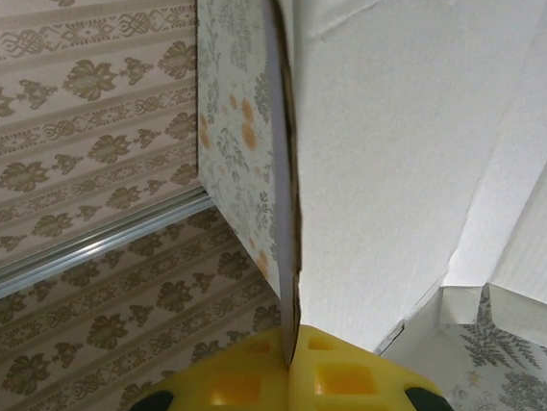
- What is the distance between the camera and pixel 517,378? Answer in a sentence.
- It's roughly 30.7 cm from the lens.
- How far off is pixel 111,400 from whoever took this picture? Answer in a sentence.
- That's 64.2 cm.
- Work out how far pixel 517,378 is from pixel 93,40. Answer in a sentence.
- It's about 59.8 cm.
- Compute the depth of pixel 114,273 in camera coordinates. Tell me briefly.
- 76.7 cm, roughly.
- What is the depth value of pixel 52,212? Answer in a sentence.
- That's 67.7 cm.
